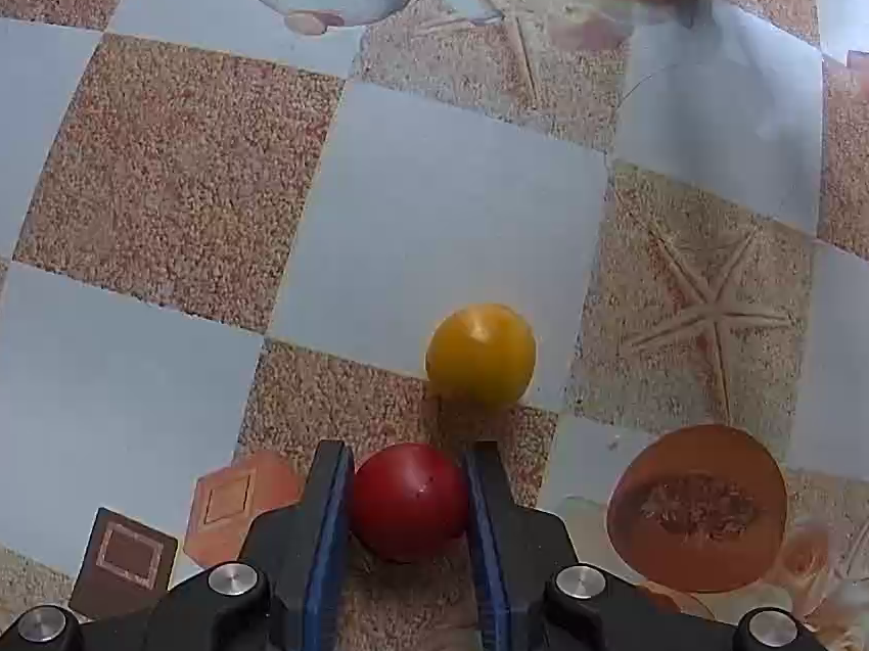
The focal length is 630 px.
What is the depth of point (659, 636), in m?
0.067
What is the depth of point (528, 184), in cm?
14.2
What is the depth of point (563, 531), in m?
0.093
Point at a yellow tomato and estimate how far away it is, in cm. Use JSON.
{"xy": [479, 355], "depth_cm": 11.7}
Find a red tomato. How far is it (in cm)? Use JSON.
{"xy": [411, 502], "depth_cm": 10.8}
